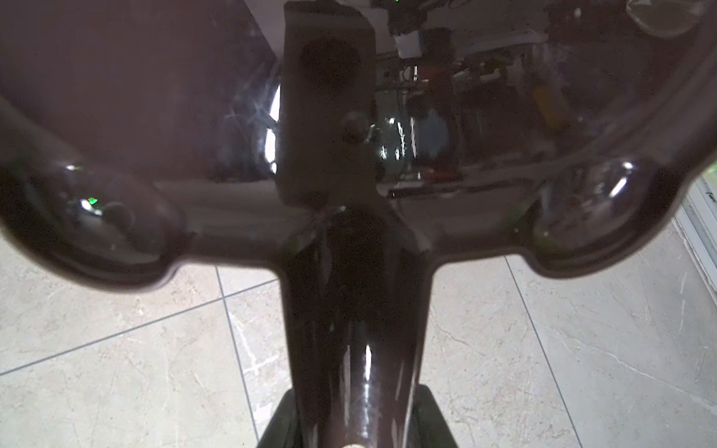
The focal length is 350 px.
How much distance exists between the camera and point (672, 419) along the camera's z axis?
1.126 ft

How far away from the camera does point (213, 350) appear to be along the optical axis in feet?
0.904

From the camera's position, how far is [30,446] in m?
0.240

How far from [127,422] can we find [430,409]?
273mm

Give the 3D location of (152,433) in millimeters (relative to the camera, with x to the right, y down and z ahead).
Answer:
(-147, 139, 255)

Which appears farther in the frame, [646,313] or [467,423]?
[646,313]

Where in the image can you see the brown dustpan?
(127, 46)

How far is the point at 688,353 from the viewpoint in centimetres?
36.3

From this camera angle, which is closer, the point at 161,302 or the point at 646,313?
the point at 161,302

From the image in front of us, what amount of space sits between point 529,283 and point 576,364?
0.080 m

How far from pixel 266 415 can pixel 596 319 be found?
0.318 metres

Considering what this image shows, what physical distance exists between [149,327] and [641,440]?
44.0 cm

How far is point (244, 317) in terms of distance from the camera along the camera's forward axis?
0.938 feet

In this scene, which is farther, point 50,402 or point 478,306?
point 478,306

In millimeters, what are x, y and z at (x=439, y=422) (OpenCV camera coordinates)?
(15, 35, 68)

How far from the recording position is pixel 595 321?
13.71 inches

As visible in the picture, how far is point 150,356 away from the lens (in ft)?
0.873

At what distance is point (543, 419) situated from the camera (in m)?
0.316
